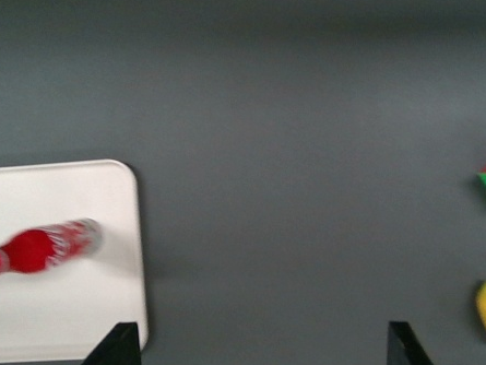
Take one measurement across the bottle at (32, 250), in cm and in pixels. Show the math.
Physical span ≈ 4.6 cm
Edges: (27, 229), (38, 271)
Span in pixels = √((38 - 27)² + (271 - 229)²) = 43 px
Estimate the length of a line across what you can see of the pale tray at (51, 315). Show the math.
Physical span ≈ 26.9 cm
Edges: (26, 166), (40, 360)
Span in pixels = √((40 - 26)² + (360 - 166)²) = 195 px
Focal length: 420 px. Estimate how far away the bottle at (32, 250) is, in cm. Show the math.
Distance from the camera = focal length · physical span / span in pixels = 420 · 4.6 / 43 = 44.9 cm
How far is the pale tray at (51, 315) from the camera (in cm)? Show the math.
Distance from the camera = focal length · physical span / span in pixels = 420 · 26.9 / 195 = 57.9 cm
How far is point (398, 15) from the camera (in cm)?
55.0
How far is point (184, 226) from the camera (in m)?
0.57
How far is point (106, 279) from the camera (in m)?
0.57
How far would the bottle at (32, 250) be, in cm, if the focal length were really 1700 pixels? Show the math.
Distance from the camera = focal length · physical span / span in pixels = 1700 · 4.6 / 43 = 181.9 cm
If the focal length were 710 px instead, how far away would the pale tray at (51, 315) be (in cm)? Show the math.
Distance from the camera = focal length · physical span / span in pixels = 710 · 26.9 / 195 = 97.9 cm
